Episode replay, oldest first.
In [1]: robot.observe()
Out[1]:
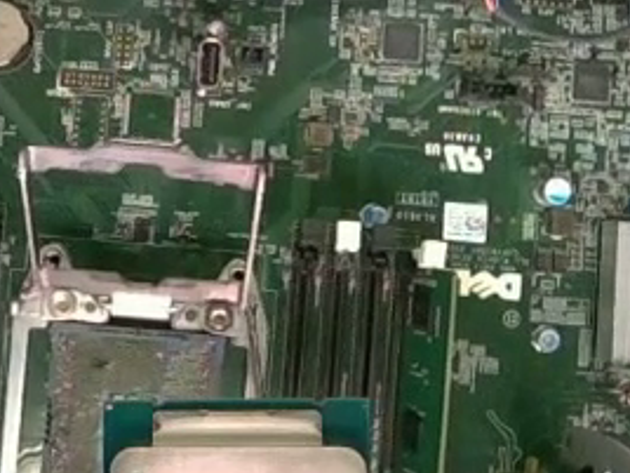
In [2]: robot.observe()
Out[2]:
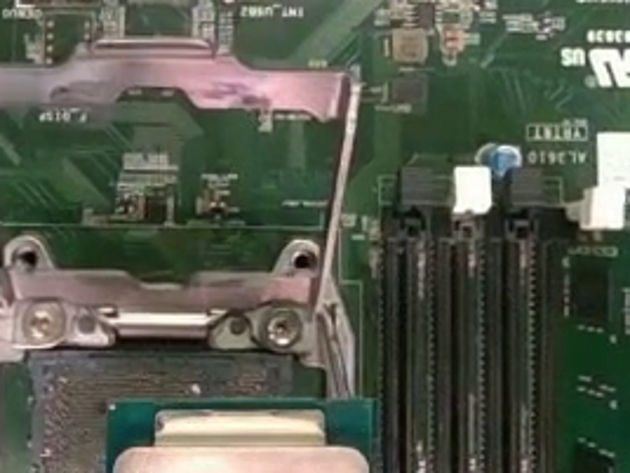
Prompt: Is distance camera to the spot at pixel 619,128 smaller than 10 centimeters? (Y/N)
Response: N

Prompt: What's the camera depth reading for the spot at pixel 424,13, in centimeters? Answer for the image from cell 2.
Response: 19.2 centimeters

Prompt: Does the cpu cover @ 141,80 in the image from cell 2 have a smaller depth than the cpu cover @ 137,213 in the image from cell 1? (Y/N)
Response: Y

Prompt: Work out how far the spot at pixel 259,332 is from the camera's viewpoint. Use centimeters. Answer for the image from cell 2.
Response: 18.3 centimeters

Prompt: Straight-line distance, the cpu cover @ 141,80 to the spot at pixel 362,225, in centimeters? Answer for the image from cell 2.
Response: 5.3 centimeters

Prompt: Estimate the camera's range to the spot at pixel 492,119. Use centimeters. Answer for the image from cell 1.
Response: 28.9 centimeters

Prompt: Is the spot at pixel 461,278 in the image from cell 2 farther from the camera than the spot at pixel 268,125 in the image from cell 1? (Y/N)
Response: N

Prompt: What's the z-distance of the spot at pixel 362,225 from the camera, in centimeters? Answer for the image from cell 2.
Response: 19.2 centimeters

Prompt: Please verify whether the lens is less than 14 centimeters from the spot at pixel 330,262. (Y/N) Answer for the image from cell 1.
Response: N

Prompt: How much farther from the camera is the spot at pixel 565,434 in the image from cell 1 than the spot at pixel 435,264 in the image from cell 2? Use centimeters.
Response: 10.3 centimeters

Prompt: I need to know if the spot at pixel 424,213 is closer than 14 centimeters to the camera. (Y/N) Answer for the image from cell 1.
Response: N

